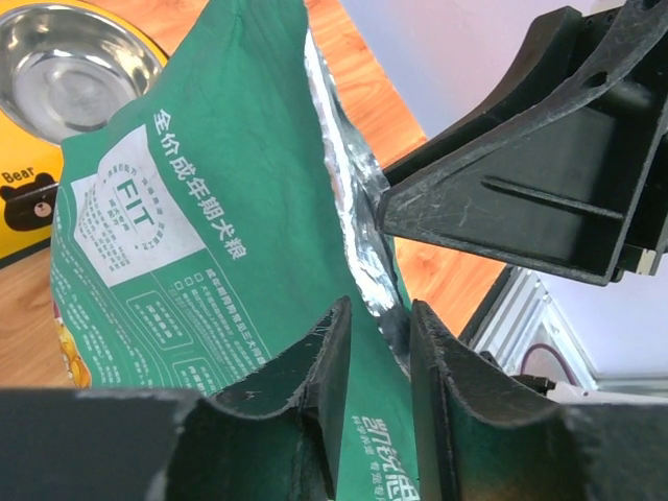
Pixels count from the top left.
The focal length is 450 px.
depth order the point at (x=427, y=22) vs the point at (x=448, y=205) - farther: The point at (x=427, y=22)
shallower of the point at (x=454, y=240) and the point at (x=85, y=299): The point at (x=454, y=240)
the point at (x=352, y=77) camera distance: 25.9 in
